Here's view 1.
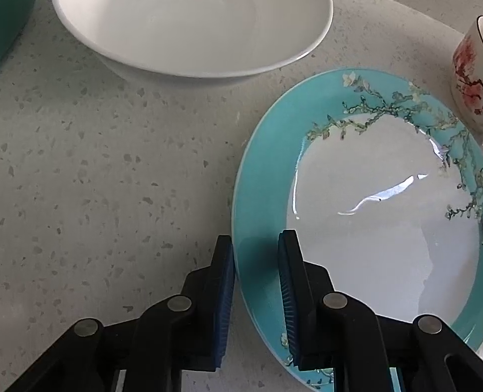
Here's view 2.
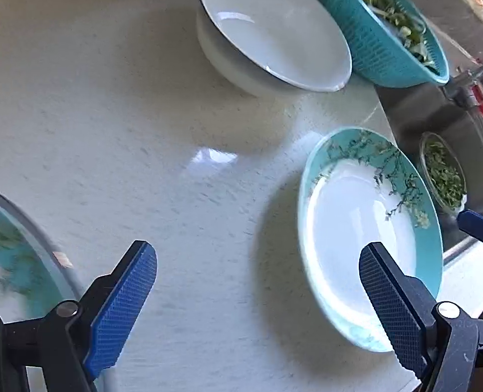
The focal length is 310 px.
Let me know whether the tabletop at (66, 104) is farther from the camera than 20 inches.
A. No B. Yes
A. No
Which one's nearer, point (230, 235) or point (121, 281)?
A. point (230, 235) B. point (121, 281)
B. point (121, 281)
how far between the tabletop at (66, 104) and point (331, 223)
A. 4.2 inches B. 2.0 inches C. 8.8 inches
C. 8.8 inches
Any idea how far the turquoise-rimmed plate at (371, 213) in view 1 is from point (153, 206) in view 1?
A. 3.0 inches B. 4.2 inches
B. 4.2 inches
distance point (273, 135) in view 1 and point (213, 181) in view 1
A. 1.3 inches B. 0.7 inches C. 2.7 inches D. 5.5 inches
A. 1.3 inches
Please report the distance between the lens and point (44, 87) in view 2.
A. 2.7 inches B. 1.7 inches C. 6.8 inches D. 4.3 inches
C. 6.8 inches
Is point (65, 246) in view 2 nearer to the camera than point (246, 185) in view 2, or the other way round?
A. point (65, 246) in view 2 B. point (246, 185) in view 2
A. point (65, 246) in view 2
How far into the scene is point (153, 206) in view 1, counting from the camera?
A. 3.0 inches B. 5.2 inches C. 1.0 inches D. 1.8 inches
B. 5.2 inches
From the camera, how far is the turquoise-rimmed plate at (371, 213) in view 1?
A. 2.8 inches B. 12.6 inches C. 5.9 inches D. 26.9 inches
C. 5.9 inches
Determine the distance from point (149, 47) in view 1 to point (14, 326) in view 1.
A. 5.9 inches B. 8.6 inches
A. 5.9 inches
